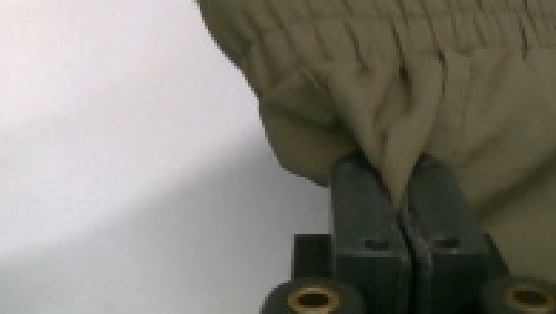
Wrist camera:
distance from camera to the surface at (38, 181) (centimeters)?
It's about 23.6 centimeters away.
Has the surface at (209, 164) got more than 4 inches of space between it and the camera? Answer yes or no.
Yes.
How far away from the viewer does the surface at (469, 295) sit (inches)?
Roughly 3.0 inches.
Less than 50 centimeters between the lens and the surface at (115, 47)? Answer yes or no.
Yes.
